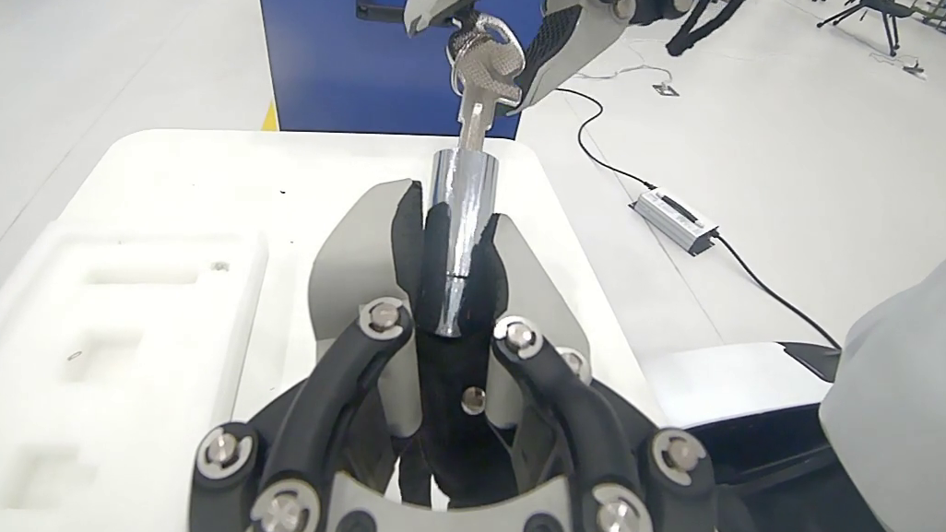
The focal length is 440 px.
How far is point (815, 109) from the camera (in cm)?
257.1
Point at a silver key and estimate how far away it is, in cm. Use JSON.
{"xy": [489, 54], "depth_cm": 12.4}
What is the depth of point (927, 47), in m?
3.88
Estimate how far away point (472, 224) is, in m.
0.11
